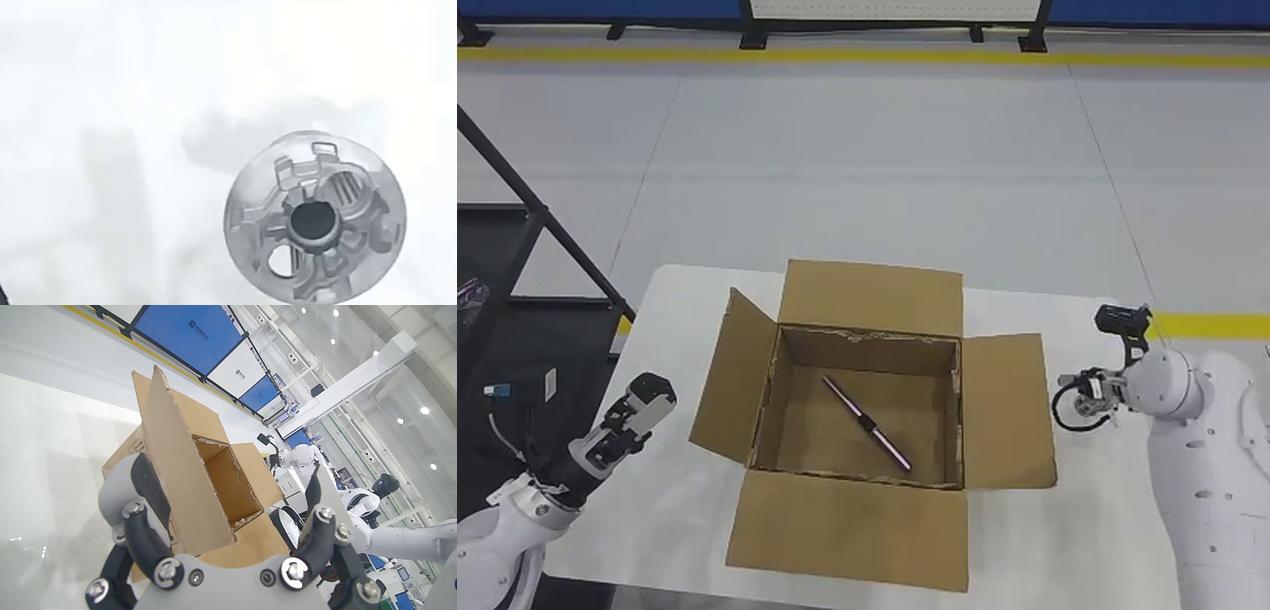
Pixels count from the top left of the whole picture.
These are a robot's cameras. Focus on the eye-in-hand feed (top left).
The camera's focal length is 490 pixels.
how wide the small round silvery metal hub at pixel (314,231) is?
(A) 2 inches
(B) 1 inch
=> (A) 2 inches
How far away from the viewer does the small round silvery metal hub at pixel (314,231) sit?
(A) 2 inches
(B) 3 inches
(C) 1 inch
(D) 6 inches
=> (D) 6 inches
